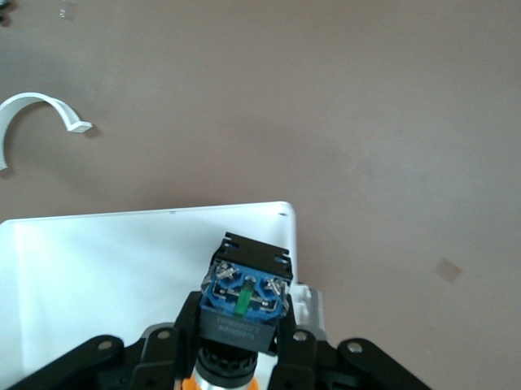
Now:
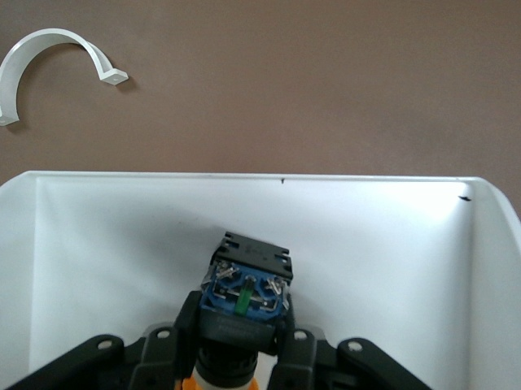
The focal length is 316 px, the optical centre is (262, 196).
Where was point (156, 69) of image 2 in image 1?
[113, 117]
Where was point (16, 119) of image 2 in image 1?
[4, 166]
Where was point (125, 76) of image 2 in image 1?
[89, 125]
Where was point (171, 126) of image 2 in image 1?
[130, 162]
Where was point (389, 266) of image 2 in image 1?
hidden
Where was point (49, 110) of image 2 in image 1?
[30, 157]
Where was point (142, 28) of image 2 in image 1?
[98, 84]
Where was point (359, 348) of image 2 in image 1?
on the gripper
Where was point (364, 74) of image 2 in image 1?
[276, 107]
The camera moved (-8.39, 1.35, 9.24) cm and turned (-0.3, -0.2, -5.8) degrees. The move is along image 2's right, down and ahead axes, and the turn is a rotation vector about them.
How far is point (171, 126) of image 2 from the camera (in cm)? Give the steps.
In image 1: (130, 162)
Lens distortion: small
Corrected for the turn = (130, 162) rotated by (0.3, 0.2, 5.8) degrees = (135, 147)
Parallax in x = 135 - 171 = -36 px
Pixels from centre = 135 - 262 = -127 px
Depth = (focal length * move right - pixels from centre * move ahead) / parallax = (316 * (-8.39) - (-127) * 9.24) / (-36) = (-2651.24 - (-1173.48)) / (-36) = -1477.76 / (-36) = 41.0 cm
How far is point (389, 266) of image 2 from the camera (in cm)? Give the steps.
In image 1: hidden, so can't triangulate
Depth by eye ~ 16.5 cm
